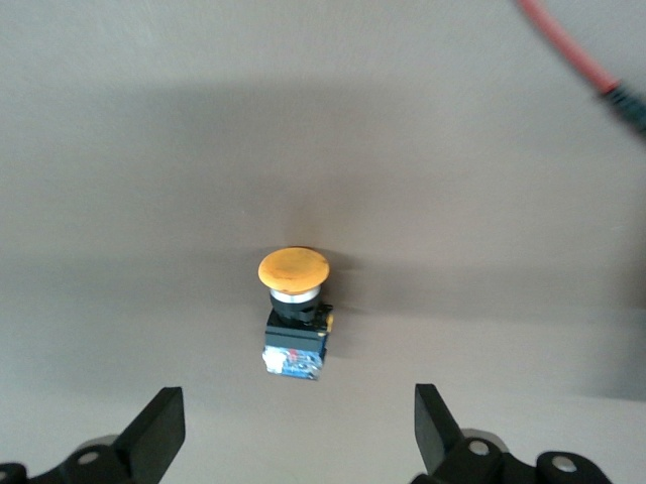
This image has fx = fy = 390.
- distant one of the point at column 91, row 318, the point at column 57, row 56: the point at column 91, row 318
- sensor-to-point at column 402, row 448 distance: 0.299 metres
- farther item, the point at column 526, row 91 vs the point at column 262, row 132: the point at column 262, row 132
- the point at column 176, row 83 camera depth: 0.198 metres
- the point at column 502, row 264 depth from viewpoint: 0.217 metres
